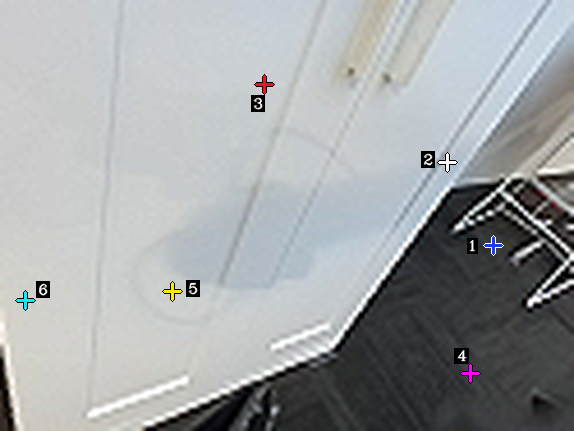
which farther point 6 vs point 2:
point 2
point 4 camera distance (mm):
1353
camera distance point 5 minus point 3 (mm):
202
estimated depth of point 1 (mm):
2006
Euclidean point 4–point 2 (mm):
914
